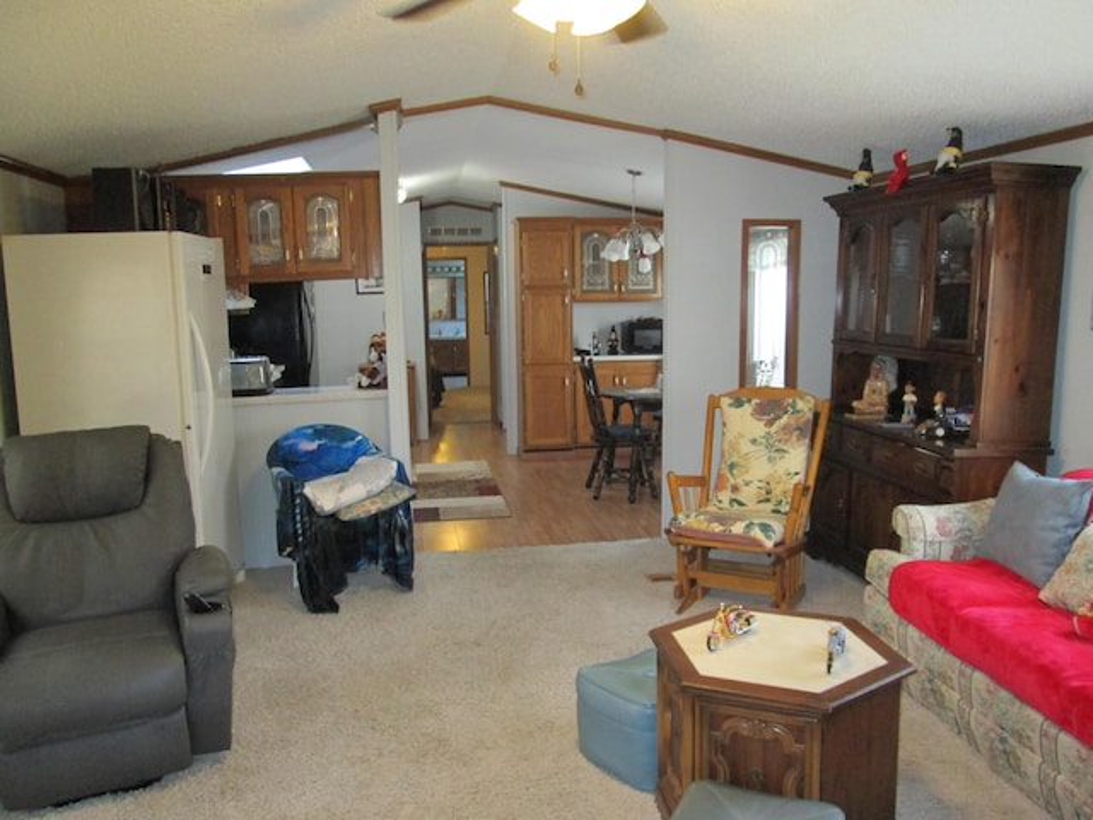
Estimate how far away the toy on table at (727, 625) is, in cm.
252.9
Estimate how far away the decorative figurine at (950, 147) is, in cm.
364.8
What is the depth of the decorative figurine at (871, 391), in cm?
452.7
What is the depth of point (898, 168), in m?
3.980
